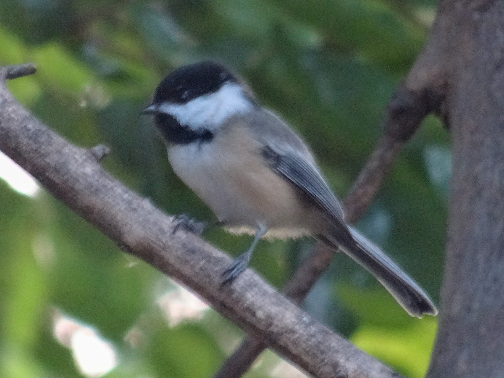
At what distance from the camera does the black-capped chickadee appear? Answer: 33.9 centimetres
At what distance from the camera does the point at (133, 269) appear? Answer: 33.3 centimetres
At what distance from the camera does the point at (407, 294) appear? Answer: 32.8 centimetres
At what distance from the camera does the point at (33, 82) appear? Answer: 33.8 centimetres
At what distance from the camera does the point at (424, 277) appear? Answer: 33.0 centimetres
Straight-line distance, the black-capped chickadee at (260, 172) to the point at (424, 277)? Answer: 6.8 centimetres
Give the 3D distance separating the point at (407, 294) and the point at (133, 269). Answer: 9.6 centimetres
